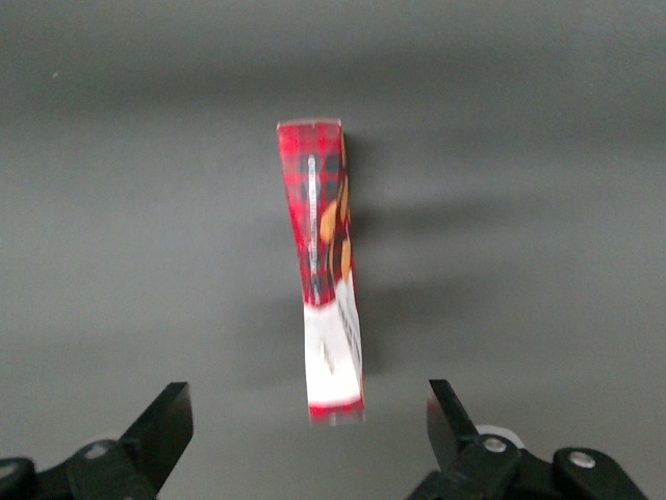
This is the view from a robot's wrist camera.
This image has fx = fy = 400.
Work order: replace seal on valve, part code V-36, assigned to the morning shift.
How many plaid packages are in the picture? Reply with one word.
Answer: One
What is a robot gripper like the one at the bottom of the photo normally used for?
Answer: It is used for grasping and moving objects.
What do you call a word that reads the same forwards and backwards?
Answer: A palindrome
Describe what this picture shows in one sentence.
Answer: A narrow package with a red plaid pattern and a white section sits on a plain grey surface, with two black gripper fingers at the bottom of the view.
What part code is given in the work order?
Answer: The part code is V-36.
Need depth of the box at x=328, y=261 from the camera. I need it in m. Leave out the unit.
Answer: 0.268
